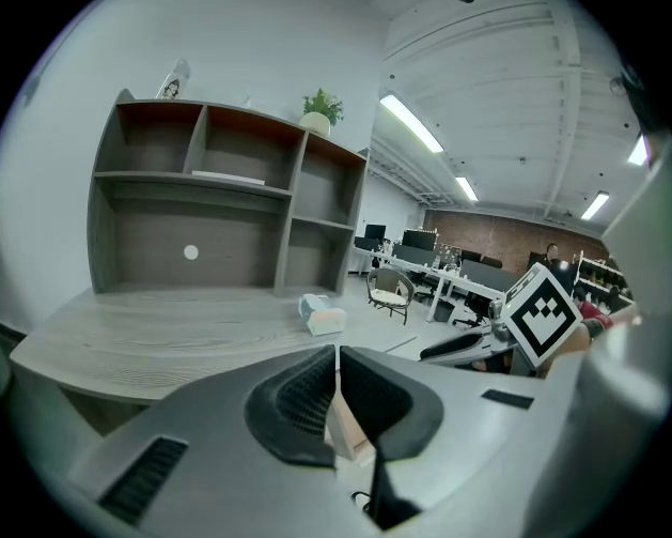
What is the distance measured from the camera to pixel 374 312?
0.54 meters

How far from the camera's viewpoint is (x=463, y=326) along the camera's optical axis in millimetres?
2102

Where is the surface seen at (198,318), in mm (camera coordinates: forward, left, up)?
(302, 325, -115)

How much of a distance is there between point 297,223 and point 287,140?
11.73 inches

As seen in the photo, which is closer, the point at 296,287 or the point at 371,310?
the point at 371,310

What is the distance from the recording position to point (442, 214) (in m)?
4.54

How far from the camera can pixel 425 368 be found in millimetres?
69

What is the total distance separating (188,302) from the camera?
1.136 ft

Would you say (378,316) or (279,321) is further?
(378,316)

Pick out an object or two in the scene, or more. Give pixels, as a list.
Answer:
- small green potted plant (321,108)

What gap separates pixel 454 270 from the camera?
2.06m

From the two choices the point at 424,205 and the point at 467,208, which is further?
the point at 424,205

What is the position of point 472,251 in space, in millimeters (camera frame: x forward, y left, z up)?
(3851, -3977, 507)

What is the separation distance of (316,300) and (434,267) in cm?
233.8

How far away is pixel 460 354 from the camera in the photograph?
0.14m

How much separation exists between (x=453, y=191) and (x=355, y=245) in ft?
10.37

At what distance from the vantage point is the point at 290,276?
63.9 centimetres

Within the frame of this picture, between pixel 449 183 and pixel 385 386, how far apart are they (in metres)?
4.75
